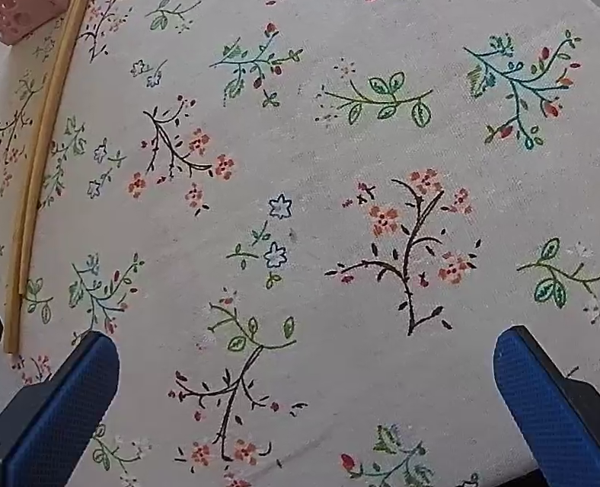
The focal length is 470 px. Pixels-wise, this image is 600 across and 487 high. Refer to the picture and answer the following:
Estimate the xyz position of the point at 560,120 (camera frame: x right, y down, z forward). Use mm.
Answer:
(93, -42, 145)

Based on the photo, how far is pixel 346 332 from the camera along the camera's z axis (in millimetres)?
163

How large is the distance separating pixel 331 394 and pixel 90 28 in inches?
9.57

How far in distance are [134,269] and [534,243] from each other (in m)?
0.162

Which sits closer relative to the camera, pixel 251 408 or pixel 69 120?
pixel 251 408

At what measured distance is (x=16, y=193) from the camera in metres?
0.242

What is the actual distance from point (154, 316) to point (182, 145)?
76mm

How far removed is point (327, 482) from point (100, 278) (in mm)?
134

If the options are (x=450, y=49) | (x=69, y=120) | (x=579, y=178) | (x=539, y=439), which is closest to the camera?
(x=539, y=439)

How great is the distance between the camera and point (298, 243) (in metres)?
0.174

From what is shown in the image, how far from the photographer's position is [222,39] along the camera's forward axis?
0.203 meters

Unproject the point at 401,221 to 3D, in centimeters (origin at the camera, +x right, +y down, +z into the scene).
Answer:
(3.6, -0.8, 16.2)

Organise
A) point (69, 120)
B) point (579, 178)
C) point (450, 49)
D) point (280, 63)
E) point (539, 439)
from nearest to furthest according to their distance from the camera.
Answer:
point (539, 439), point (579, 178), point (450, 49), point (280, 63), point (69, 120)

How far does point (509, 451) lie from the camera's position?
13.6 cm

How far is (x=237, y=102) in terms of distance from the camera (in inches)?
7.63

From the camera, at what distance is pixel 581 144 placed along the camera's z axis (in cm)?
14.1

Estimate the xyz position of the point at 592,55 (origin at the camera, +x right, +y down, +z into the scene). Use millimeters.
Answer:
(111, -69, 142)

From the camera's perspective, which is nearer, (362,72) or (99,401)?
(99,401)

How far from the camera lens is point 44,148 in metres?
0.233

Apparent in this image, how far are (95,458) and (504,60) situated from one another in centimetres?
24.8

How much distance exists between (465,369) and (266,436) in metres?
0.077

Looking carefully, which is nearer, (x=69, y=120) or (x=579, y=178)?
(x=579, y=178)

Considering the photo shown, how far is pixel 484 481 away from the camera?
138mm
